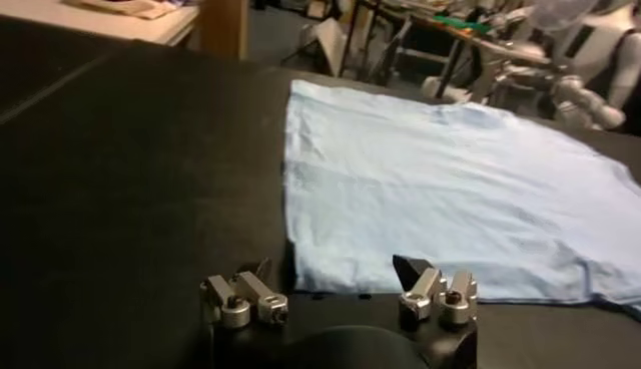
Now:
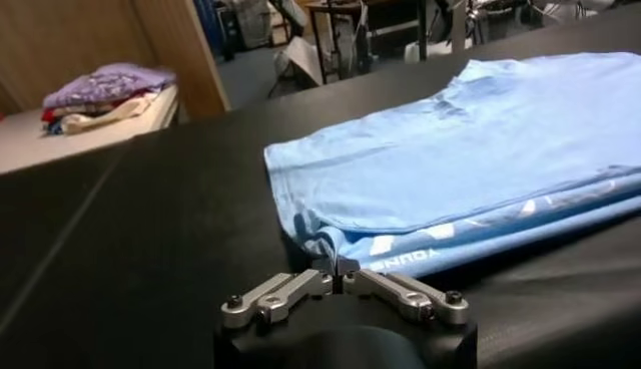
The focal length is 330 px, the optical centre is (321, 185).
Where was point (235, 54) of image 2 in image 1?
[267, 6]
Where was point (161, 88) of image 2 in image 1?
[184, 3]
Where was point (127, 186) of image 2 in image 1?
[109, 88]
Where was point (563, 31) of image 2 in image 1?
[581, 134]
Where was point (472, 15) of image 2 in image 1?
[498, 78]
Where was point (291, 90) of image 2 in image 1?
[307, 68]
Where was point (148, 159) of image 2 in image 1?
[143, 71]
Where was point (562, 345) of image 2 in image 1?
out of view
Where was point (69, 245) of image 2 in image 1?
[15, 124]
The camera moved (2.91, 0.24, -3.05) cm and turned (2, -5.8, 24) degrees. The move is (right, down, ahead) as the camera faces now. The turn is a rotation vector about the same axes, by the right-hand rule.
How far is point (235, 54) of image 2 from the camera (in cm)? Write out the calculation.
Match in image 1: (267, 6)
Lens distortion: small
Corrected for the turn = (267, 6) rotated by (-2, 5.8, -24) degrees = (238, 53)
Parallax in x = 238 - 235 = 3 px, too small to triangulate
Depth by eye ~ 573.2 cm
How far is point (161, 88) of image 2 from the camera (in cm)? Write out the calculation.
Match in image 1: (184, 3)
Lens distortion: small
Corrected for the turn = (184, 3) rotated by (-2, 5.8, -24) degrees = (167, 85)
Parallax in x = 167 - 161 = 6 px, too small to triangulate
Depth by eye ~ 93.9 cm
